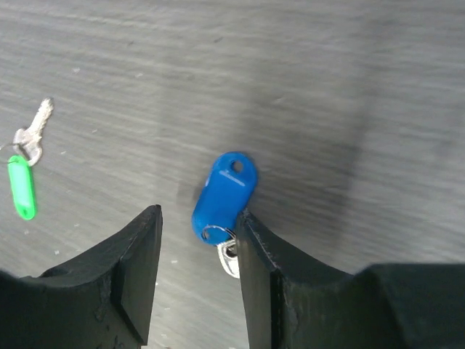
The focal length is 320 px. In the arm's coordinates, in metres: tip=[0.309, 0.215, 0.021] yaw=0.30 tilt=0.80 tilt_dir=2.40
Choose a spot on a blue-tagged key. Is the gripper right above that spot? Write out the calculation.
Blue-tagged key: at (232, 179)
Where the gripper would land: (199, 215)
Error right in the picture ≈ 0.016 m
Error up in the picture ≈ 0.019 m
Picture right, in the arm's axes = (cos(yaw), sin(yaw)) = (cos(0.30), sin(0.30)) = (0.955, 0.296)
Picture up, in the arm's axes = (-sin(yaw), cos(yaw)) = (-0.296, 0.955)
Move = error right × picture right + error up × picture up = 0.016 × (0.955, 0.296) + 0.019 × (-0.296, 0.955) = (0.010, 0.023) m
Target = tip + move = (0.309, 0.215) + (0.010, 0.023) = (0.319, 0.238) m
Length of the move = √(0.010² + 0.023²) = 0.025 m
Lined up (within 0.02 m)? 0.025 ≥ 0.02, so no
